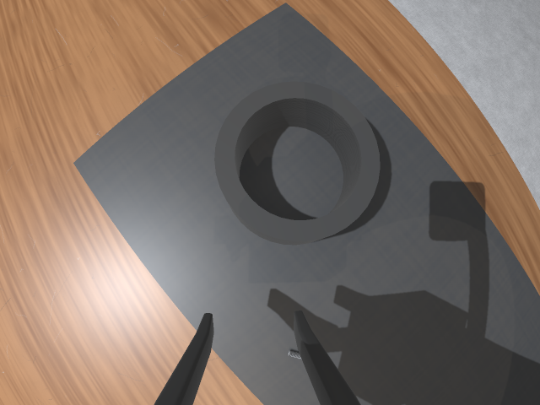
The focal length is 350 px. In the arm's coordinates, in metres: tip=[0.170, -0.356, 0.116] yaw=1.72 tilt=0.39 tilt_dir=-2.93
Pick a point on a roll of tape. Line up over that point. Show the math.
Roll of tape: pixel (315, 118)
Spot straight below the gripper: (255, 305)
Gap right in the picture ≈ 0.044 m
Gap up in the picture ≈ 0.126 m
Picture right, in the arm's axes = (cos(yaw), sin(yaw)) = (cos(1.72), sin(1.72)) = (-0.149, 0.989)
Picture up, in the arm's axes = (-sin(yaw), cos(yaw)) = (-0.989, -0.149)
Move = gap right × picture right + gap up × picture up = 0.044 × (-0.149, 0.989) + 0.126 × (-0.989, -0.149) = (-0.131, 0.025) m
New position = tip + move = (0.170, -0.356) + (-0.131, 0.025) = (0.039, -0.331) m
Distance to move = √((-0.131)² + 0.025²) = 0.133 m
Lined up before moving (within 0.02 m)? 0.133 ≥ 0.02, so no
